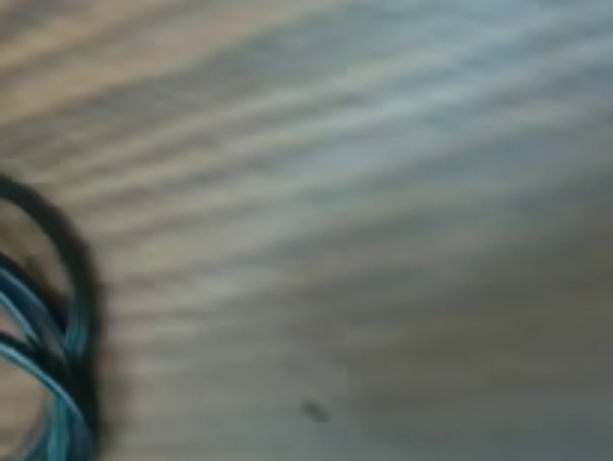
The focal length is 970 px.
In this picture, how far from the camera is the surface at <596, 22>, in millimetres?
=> 183
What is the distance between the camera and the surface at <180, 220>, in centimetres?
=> 20.7
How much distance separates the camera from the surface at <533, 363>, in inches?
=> 7.5
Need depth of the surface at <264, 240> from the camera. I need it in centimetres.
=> 20.2
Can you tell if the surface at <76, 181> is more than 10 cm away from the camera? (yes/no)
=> Yes
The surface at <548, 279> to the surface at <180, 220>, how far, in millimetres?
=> 74
